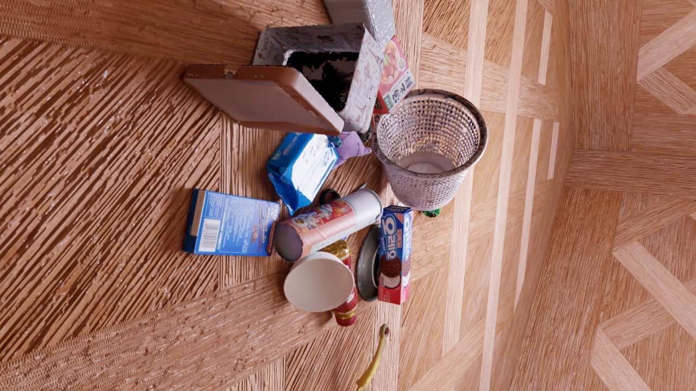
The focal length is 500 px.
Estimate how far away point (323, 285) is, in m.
0.826
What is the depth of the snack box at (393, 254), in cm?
107.8
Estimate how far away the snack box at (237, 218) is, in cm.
71.2
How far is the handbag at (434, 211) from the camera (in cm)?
127.1
